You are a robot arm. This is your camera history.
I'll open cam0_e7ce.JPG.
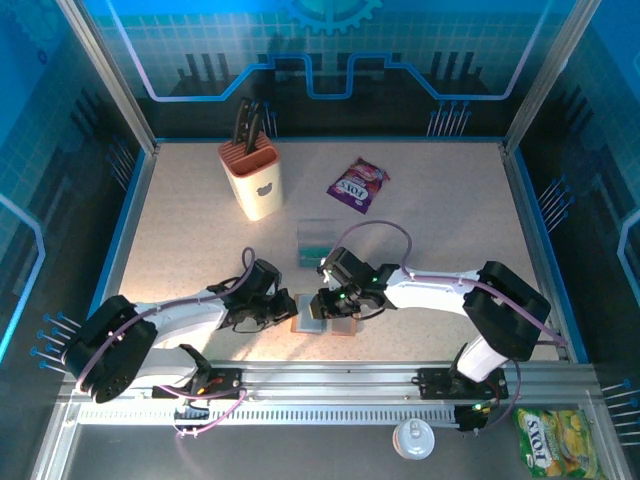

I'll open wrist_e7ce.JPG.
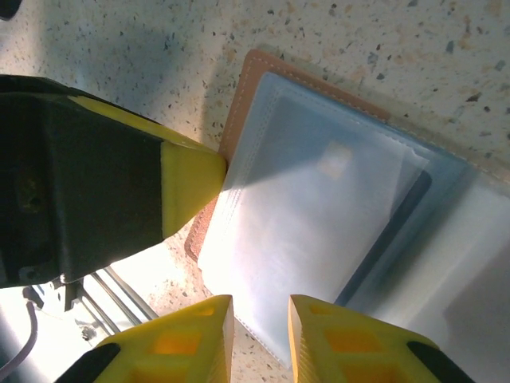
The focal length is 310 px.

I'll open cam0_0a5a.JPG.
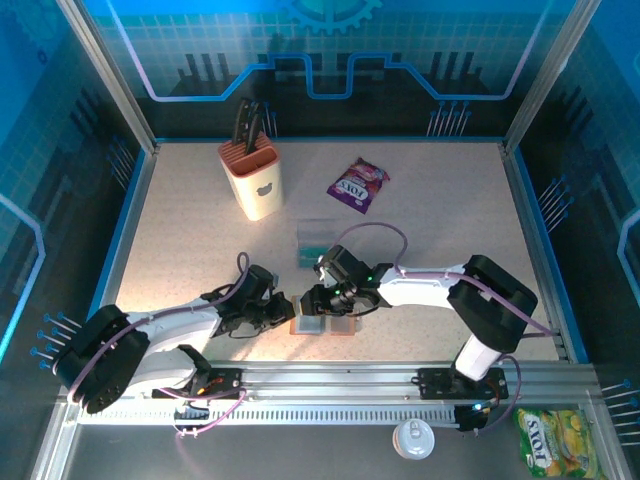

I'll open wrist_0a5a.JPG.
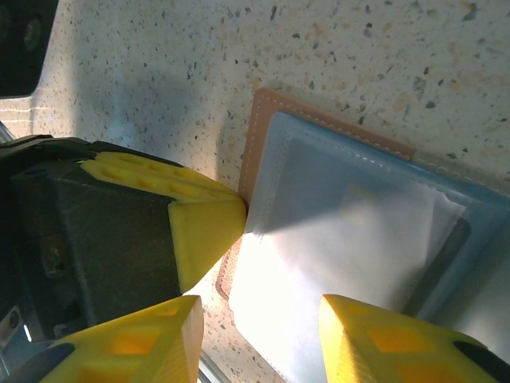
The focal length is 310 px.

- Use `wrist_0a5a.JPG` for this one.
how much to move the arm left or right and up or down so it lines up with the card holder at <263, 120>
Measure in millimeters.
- 1 mm right, 45 mm up.
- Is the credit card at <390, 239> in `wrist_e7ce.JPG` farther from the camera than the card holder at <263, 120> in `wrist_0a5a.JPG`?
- No.
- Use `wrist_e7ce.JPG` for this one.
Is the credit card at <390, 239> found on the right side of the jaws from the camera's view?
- Yes.
